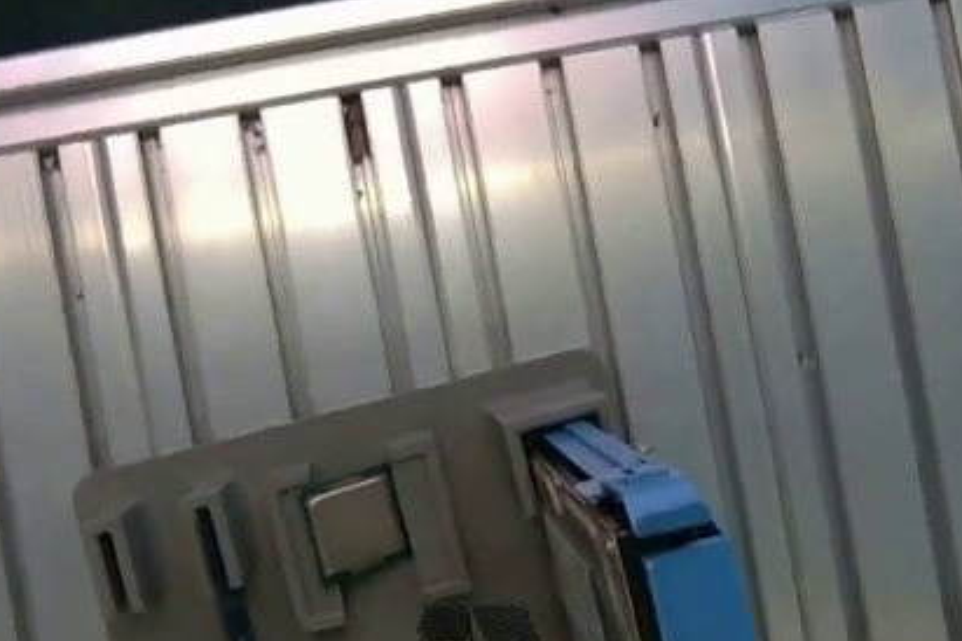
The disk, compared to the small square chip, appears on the right side in the image.
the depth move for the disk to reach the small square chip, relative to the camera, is farther
